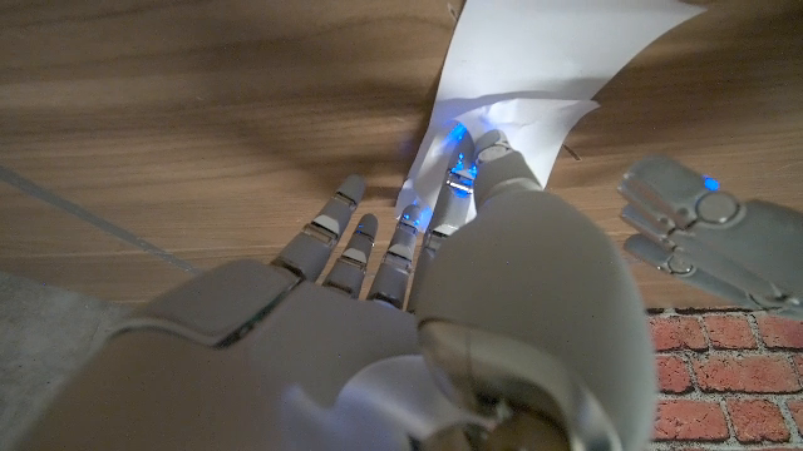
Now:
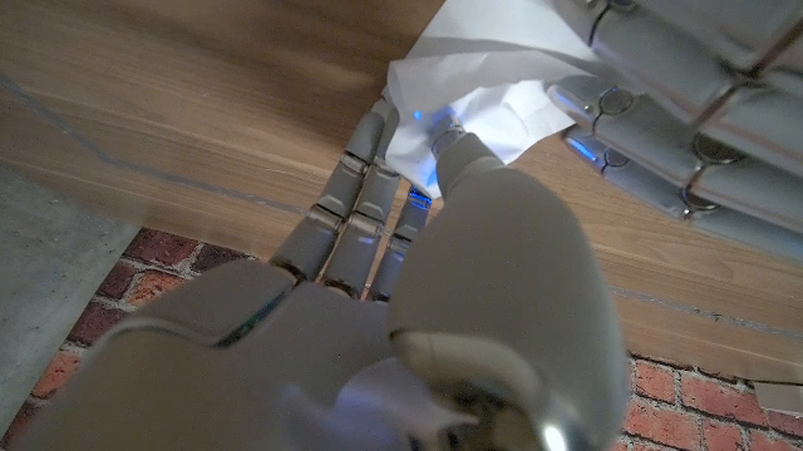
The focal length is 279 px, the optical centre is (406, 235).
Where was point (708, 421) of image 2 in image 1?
[799, 356]
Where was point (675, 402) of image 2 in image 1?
[758, 346]
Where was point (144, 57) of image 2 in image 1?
[262, 209]
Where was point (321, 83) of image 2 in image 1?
[383, 191]
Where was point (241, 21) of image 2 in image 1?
[331, 175]
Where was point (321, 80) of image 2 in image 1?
[383, 190]
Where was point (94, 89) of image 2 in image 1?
[221, 236]
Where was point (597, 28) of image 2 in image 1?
moved
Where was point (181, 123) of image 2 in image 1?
[278, 240]
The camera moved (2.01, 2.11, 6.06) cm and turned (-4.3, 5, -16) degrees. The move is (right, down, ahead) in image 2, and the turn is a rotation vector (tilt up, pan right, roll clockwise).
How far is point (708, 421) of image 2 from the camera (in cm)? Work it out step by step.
Same point in image 1: (799, 356)
Lens distortion: small, but non-square pixels can throw off triangulation
Depth: about 54.8 cm
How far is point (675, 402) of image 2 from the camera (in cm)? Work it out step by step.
Same point in image 1: (758, 346)
Lens distortion: small, but non-square pixels can throw off triangulation
Depth: about 55.0 cm
